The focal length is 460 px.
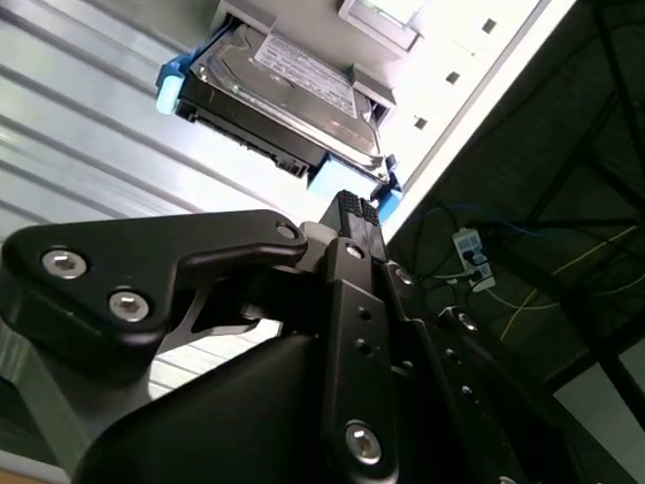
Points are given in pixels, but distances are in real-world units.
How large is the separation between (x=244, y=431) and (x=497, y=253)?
1.434m

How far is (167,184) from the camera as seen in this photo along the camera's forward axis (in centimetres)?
38.5

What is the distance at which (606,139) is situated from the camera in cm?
120.1

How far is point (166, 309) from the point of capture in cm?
7.5

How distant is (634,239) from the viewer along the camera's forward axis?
1375 millimetres

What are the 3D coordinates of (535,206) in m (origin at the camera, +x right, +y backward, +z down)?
(0.615, -1.310, -0.103)

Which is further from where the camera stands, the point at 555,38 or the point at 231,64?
the point at 555,38

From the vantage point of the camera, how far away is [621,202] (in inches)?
50.98

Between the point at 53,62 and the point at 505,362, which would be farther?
the point at 53,62

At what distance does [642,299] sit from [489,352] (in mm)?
1733

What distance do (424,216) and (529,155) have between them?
324 millimetres

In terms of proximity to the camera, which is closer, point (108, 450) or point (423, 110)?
point (108, 450)

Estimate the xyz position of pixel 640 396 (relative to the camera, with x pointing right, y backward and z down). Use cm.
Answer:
(74.6, -104.3, 36.1)

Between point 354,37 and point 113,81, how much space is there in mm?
181

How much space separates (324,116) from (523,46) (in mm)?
193

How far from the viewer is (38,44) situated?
325 mm

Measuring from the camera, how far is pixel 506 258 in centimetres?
139.7

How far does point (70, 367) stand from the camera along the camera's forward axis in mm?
70

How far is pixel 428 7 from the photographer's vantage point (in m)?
0.299

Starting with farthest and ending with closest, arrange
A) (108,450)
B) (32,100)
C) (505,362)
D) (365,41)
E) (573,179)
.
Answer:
(573,179)
(32,100)
(365,41)
(505,362)
(108,450)

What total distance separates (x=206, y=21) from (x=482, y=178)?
1.093m

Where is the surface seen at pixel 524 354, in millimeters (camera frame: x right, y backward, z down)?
(737, -1636, 410)

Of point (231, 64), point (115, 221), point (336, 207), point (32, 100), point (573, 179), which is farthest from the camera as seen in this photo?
point (573, 179)
